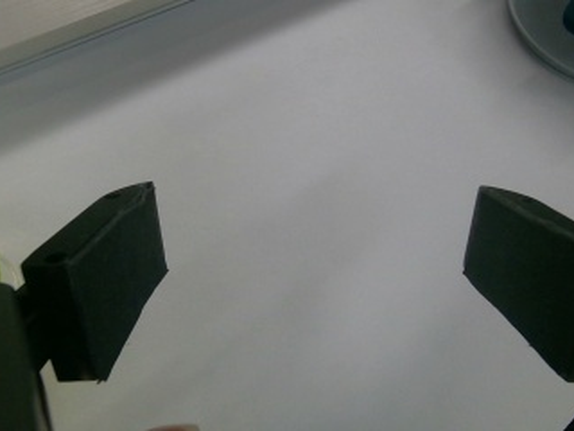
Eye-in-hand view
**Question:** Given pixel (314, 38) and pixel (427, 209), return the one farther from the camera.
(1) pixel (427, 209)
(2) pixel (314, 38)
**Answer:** 2

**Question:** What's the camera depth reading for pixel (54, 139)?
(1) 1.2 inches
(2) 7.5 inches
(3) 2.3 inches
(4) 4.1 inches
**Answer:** 2

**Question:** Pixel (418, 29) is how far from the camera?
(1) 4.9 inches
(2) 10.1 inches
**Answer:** 2

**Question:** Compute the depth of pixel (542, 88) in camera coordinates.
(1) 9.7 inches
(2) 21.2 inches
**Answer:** 1

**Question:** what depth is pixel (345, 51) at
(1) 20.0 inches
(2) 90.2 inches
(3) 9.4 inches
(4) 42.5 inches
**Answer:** 3

